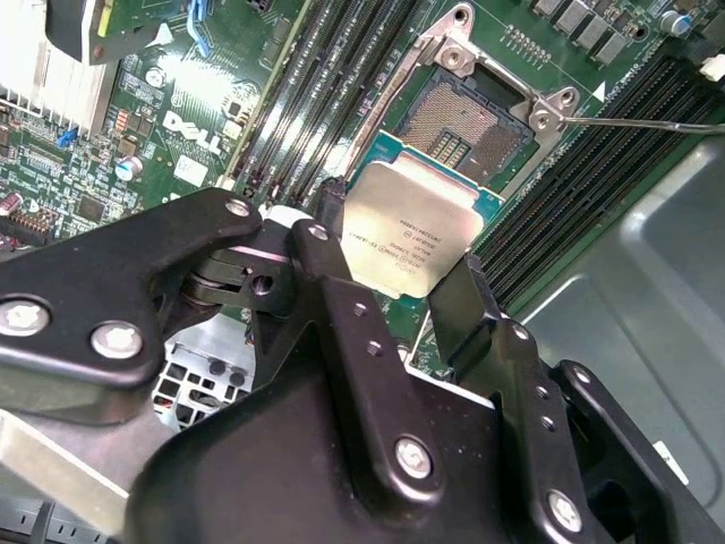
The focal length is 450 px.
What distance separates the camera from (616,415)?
4.08 inches

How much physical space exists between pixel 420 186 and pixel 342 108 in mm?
71

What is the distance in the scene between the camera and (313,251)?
0.337 ft

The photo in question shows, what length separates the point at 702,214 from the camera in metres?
0.184

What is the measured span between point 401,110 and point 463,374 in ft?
0.378

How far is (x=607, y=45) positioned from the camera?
16.7cm

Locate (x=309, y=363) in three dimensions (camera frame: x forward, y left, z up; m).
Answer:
(0.079, 0.009, -0.017)

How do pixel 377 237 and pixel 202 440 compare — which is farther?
pixel 377 237

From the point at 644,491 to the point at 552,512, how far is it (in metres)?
0.037

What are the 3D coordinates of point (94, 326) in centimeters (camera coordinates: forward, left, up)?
(6.0, 3.6, -0.8)

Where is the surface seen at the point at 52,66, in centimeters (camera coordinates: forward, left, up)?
(17.3, 12.0, 7.9)

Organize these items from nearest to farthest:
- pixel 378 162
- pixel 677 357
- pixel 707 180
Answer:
pixel 378 162
pixel 677 357
pixel 707 180

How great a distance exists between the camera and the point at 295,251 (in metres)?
0.105

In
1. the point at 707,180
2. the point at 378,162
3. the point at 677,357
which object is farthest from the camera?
the point at 707,180

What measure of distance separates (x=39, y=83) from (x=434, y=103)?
0.159 m

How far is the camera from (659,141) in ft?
0.633

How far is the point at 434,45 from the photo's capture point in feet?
0.567

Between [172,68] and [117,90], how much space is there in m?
0.027

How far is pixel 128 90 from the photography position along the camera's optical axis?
18.7 cm

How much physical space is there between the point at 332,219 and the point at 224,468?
0.084 metres

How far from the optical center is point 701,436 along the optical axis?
0.476 ft

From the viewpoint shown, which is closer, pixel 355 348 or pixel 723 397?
pixel 355 348

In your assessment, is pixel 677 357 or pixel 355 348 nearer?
pixel 355 348
